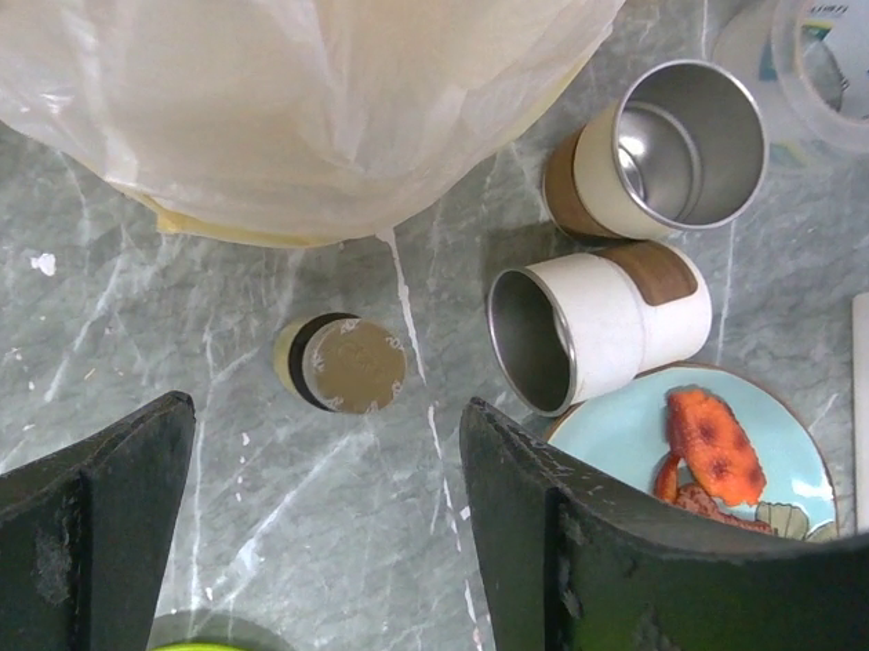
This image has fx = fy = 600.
Swinging the camera to the left, is the metal cup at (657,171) lost from view earlier or later than the middle of the current shot?
earlier
Pulling the metal cup toward the side edge of the photo it's farthest from: right or left?
left
